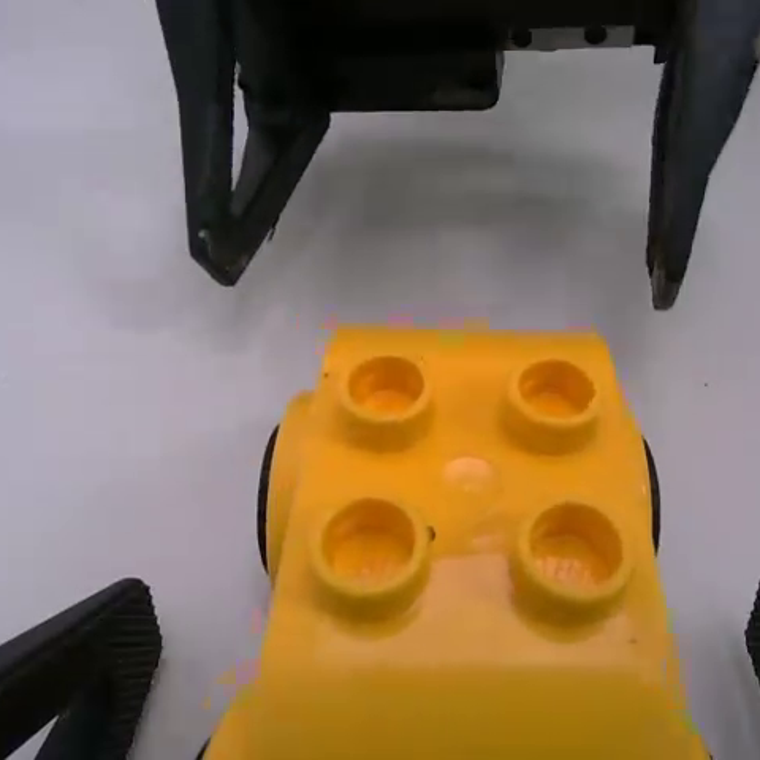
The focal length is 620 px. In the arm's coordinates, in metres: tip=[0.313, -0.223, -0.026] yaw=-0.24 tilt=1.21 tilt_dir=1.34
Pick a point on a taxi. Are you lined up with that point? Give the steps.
Taxi: pixel (463, 475)
Going straight down, the gripper lands at: (455, 610)
Error right in the image: about 0.002 m
Error up in the image: about 0.006 m
Image right, in the arm's axes = (cos(yaw), sin(yaw)) = (cos(-0.24), sin(-0.24)) = (0.971, -0.238)
Image up, in the arm's axes = (-sin(yaw), cos(yaw)) = (0.238, 0.971)
Move = error right * image right + error up * image up = 0.002 * (0.971, -0.238) + 0.006 * (0.238, 0.971) = (0.003, 0.005) m
Target = tip + move = (0.313, -0.223) + (0.003, 0.005) = (0.316, -0.218) m
Distance to move = sqrt(0.003^2 + 0.005^2) = 0.006 m
Lined up (within 0.02 m)? 0.006 < 0.02, so yes
